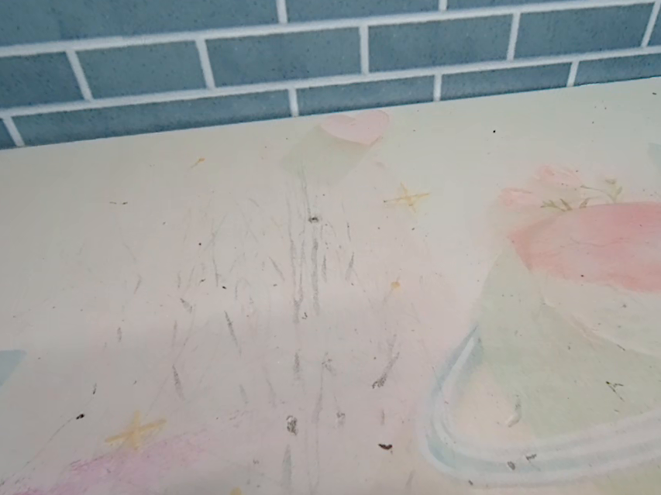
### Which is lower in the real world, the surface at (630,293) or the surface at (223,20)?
It's the surface at (630,293).

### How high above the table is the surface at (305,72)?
It's 1.7 centimeters up.

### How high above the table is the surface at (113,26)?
It's 6.1 centimeters up.

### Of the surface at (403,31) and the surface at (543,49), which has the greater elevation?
The surface at (403,31) is higher.

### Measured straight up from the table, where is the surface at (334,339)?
It's 0.0 centimeters up.

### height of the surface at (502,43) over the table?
It's 2.5 centimeters up.

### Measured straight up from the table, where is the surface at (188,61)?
It's 3.3 centimeters up.

